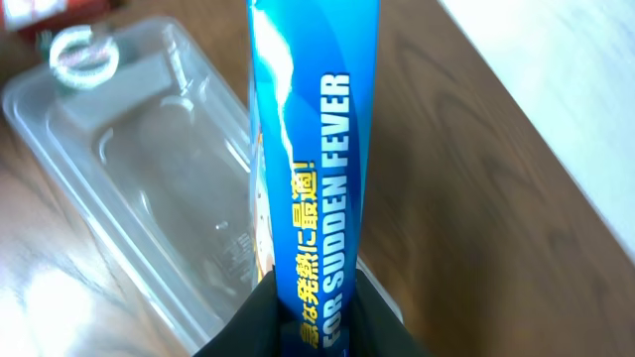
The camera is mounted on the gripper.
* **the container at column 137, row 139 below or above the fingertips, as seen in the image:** above
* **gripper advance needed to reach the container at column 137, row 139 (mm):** 232
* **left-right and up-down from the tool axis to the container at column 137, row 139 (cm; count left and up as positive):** 18, -3
